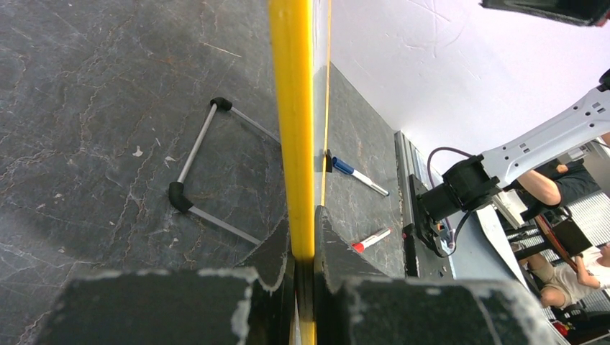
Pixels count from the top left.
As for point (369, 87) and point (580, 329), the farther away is point (580, 329).
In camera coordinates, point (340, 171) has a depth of 47.5 centimeters.
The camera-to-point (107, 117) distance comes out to 23.6 centimeters.
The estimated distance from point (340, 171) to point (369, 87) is 42.1 centimeters.
